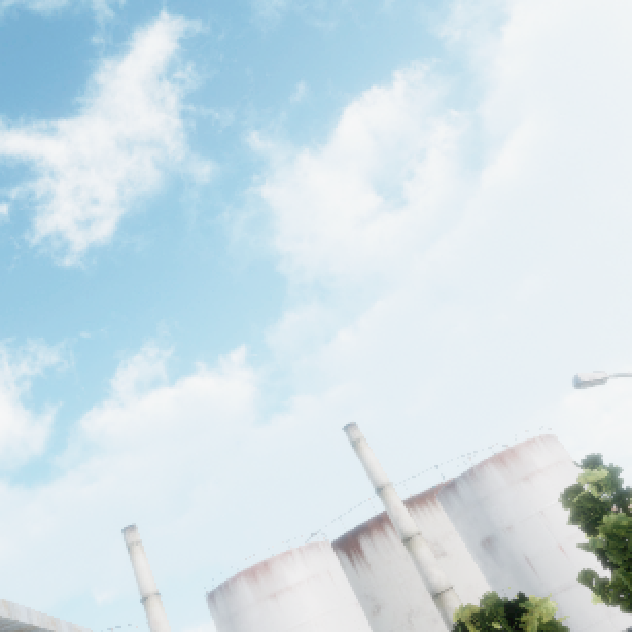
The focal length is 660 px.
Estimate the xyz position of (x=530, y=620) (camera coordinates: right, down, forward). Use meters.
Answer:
(9.14, 13.81, 34.49)

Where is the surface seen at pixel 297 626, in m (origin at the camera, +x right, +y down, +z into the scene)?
(-2.58, 25.92, 59.12)

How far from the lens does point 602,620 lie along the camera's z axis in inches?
2405

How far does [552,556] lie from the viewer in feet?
208

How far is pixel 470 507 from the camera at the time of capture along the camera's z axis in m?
67.4

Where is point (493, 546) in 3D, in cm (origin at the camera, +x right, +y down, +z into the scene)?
(1463, 2032, 6601)

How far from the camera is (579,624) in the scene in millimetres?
61472

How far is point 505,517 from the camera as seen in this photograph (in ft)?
214

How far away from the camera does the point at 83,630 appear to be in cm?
918

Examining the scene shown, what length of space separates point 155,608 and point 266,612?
10237 mm

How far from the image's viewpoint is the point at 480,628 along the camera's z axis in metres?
35.5

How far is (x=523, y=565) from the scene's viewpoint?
6413cm

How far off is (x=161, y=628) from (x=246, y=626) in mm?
7591

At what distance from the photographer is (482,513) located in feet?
218
